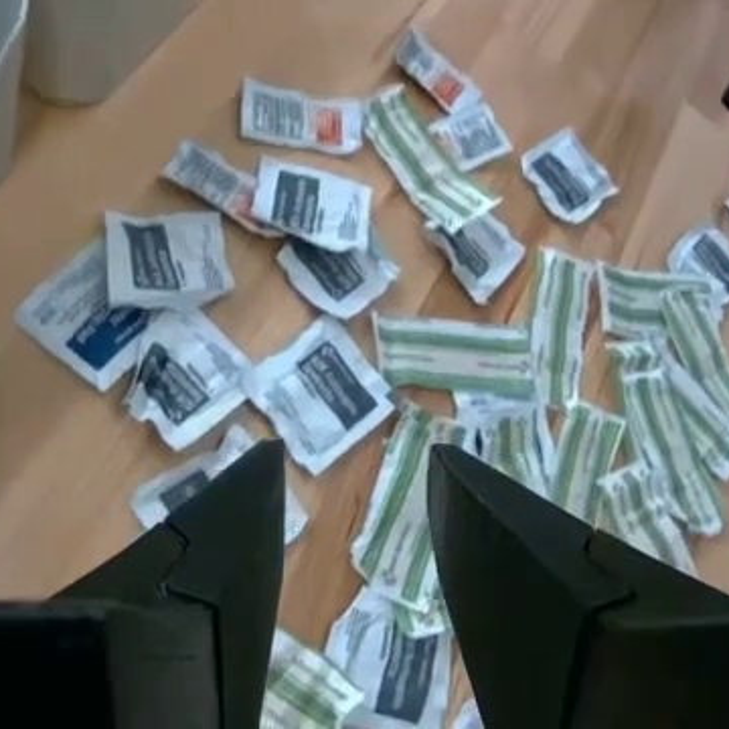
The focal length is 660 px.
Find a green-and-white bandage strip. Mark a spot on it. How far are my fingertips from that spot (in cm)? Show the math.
Where the fingertips would meet: at (364, 485), depth ≈ 11.0 cm
Green-and-white bandage strip: at (450, 355), depth ≈ 31.4 cm
Forward = object depth - fingertip depth = 31.4 - 11.0 = 20.4 cm
Right of the fingertips ≈ 6.0 cm
Down from the fingertips ≈ -2.6 cm
Total distance = √(forward² + right² + down²) = √(20.4² + 6.0² + (-2.6)²) = 21.4 cm
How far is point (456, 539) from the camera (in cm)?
9.1
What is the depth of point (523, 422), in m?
0.315
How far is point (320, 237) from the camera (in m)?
0.299
